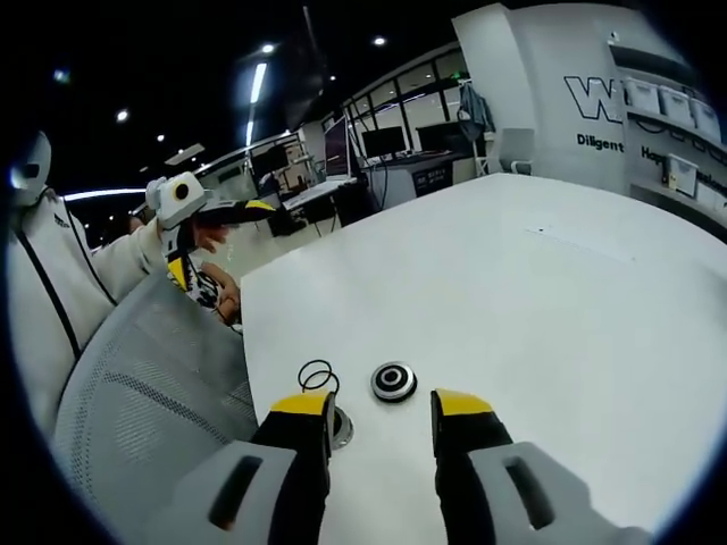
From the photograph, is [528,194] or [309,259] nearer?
[309,259]

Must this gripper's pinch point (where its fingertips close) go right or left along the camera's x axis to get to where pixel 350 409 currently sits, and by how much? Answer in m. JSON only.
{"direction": "left", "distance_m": 0.027}

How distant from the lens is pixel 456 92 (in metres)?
2.570

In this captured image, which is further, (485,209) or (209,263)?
(209,263)

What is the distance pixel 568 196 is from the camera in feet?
1.799

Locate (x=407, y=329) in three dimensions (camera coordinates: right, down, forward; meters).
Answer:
(0.040, 0.062, 0.289)

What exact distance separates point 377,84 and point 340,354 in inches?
195.96

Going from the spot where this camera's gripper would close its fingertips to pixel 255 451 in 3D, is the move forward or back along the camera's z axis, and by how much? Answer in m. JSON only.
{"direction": "back", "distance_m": 0.071}

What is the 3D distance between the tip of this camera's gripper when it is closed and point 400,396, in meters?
0.086

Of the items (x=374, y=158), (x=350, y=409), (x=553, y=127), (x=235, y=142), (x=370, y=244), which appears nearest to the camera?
(x=350, y=409)

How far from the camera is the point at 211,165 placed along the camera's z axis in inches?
159.80

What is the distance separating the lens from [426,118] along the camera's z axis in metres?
3.266

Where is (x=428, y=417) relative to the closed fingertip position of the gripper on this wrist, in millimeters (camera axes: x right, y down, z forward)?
(44, 61, 59)

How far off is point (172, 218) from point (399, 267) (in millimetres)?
377

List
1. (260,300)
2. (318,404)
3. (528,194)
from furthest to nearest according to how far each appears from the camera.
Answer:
(528,194) → (260,300) → (318,404)

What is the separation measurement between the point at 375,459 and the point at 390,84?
4915mm

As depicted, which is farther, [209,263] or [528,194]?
[209,263]

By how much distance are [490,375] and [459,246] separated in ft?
0.934

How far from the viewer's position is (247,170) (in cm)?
445.6

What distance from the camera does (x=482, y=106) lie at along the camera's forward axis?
1739 mm

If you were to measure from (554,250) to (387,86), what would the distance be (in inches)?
184.17

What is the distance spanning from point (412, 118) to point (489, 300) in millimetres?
4279

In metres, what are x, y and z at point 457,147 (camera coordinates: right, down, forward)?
(0.903, -1.440, 2.231)

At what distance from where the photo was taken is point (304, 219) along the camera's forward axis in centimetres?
391.9

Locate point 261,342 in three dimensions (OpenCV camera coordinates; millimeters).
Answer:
(-173, 97, 334)

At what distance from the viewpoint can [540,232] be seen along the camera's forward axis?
40.8 centimetres

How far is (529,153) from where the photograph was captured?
164.7cm
